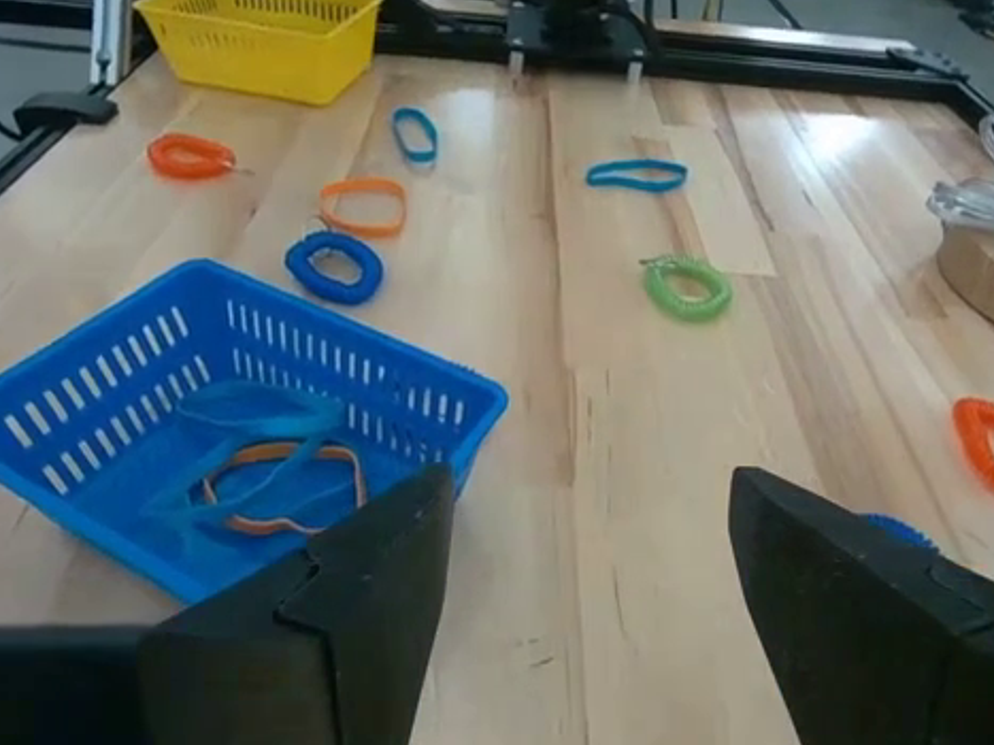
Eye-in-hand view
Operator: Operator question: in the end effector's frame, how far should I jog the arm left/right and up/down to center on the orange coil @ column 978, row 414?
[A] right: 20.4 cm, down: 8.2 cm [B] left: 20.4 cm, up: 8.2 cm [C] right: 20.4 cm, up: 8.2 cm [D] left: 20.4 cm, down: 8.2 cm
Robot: A
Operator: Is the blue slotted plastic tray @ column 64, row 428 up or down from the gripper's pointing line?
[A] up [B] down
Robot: B
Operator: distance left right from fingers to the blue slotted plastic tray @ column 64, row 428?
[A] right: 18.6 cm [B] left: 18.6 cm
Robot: B
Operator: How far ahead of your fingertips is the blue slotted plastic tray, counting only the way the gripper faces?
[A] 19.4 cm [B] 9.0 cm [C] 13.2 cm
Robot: C
